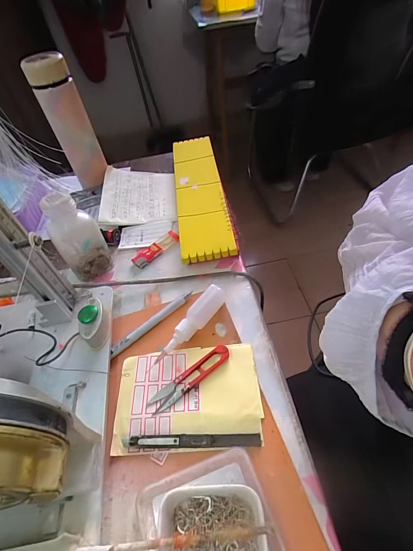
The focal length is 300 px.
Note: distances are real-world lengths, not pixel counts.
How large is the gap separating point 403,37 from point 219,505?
4.196 feet

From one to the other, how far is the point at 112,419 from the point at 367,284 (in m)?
0.275

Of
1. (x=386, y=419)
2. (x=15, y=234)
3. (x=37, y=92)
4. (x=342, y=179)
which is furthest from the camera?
(x=342, y=179)

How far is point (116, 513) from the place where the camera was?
26.1 centimetres

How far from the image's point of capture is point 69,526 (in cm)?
24.2

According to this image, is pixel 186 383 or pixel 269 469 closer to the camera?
pixel 269 469

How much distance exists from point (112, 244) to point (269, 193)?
114.8 cm

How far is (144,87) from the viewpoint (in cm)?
149.8

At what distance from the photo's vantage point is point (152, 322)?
379mm

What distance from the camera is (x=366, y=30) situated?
0.823 meters

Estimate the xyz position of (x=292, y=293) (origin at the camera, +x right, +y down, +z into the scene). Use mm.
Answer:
(350, 71, 1207)

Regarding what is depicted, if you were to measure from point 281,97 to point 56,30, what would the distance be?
1098mm

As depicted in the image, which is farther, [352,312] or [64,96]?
[64,96]

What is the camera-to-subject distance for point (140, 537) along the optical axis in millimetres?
246

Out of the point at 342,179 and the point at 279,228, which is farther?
the point at 342,179

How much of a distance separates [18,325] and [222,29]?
1.196 m

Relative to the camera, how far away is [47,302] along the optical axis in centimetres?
35.0

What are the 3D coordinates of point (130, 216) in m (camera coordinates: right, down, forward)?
(-0.133, -0.103, 0.523)

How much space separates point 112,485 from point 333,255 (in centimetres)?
121.5

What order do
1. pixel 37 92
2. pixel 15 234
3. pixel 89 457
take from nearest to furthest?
pixel 89 457 → pixel 15 234 → pixel 37 92

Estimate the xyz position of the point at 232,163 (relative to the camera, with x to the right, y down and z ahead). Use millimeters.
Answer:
(140, -589, 1570)

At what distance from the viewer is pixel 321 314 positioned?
1.114 metres

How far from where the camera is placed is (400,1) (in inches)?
30.98
